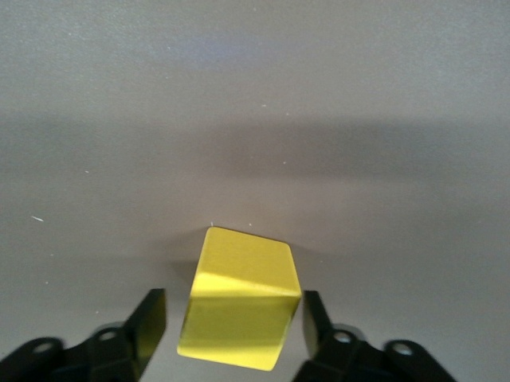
Query: Left/right offset of the block with respect to the end effector?
Result: 0.005 metres right, approximately.
Query: From what the wrist cam shows, up or down to be dead-on the block?
Result: Direction: up.
